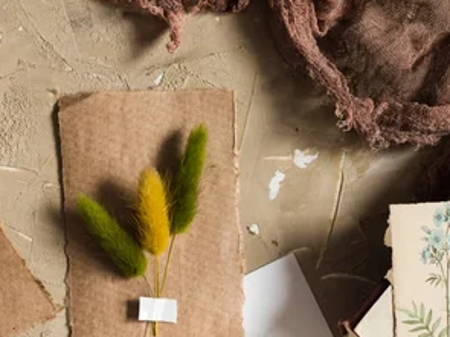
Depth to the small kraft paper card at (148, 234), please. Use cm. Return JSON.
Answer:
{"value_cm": 67.5}
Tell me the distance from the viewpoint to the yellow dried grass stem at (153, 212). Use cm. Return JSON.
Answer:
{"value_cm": 67.0}
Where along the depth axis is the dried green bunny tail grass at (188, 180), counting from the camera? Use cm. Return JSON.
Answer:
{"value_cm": 67.7}
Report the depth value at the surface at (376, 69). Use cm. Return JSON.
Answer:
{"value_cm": 69.5}
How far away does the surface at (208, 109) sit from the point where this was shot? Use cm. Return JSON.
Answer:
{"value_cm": 69.5}
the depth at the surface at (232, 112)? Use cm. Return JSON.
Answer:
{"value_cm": 69.6}
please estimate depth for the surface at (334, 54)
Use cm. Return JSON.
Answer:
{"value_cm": 70.1}
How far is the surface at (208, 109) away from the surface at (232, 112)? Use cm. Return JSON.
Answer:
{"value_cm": 1.3}
